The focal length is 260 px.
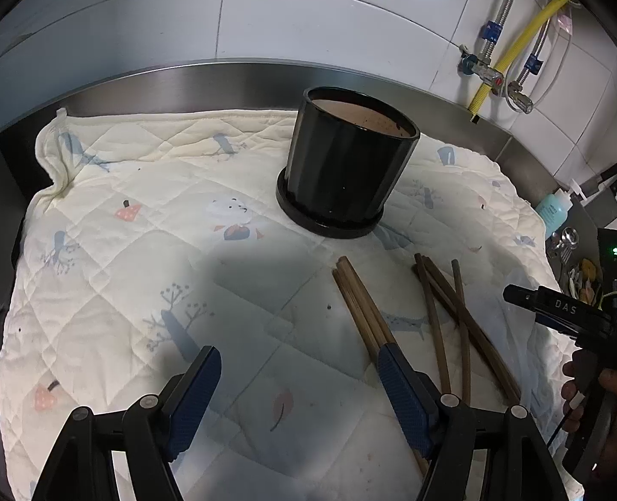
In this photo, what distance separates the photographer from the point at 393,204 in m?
0.300

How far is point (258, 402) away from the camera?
14.4 cm

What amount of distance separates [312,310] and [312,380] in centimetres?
5.3

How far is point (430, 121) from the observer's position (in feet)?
1.237

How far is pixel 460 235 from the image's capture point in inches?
11.86

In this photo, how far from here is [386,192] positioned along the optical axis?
224 mm

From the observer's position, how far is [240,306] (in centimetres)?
18.2

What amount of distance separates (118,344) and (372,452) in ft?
0.628

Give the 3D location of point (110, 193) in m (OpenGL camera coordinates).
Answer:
(-0.211, 0.068, -0.220)

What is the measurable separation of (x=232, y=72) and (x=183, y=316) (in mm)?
253

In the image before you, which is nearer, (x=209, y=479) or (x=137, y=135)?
(x=209, y=479)

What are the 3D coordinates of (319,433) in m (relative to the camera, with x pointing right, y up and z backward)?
(0.008, -0.116, -0.138)

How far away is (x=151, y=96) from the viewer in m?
0.215

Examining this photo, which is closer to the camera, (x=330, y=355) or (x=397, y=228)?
(x=330, y=355)

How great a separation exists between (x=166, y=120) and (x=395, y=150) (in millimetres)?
241

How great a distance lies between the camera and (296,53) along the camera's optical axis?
0.259m

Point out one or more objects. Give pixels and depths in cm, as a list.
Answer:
- black round holder (344, 162): 18.8 cm
- quilted cloth (136, 246): 19.2 cm

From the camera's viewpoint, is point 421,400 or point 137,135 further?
point 137,135
